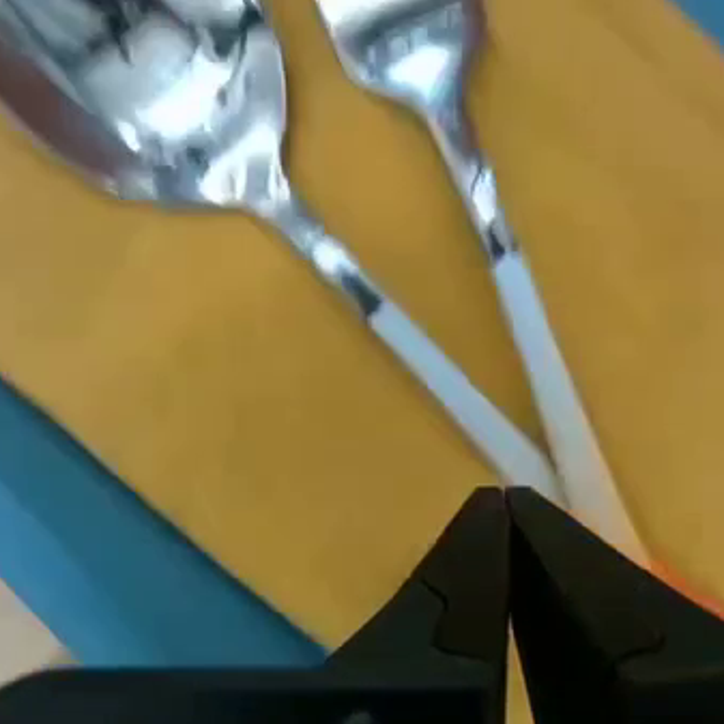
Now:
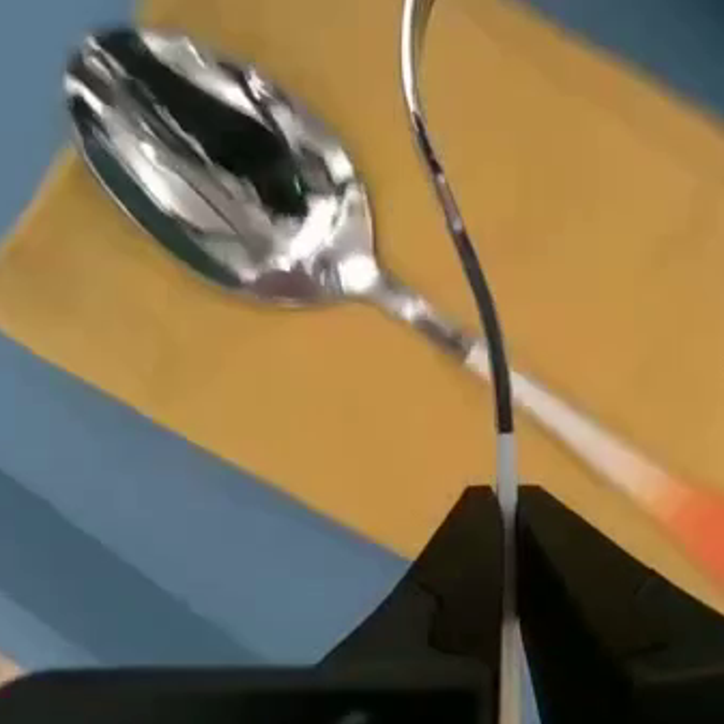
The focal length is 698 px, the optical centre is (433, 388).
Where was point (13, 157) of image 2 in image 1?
out of view
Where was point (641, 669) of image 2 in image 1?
on the gripper
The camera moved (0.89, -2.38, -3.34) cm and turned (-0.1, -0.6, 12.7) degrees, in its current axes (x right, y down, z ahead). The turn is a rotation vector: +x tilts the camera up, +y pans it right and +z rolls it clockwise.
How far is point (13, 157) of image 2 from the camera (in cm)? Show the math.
Match in image 1: out of view, so can't triangulate
Depth ≈ 16.1 cm
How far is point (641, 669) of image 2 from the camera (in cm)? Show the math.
Match in image 1: it moves with the camera, so can't triangulate
Depth ≈ 5.6 cm
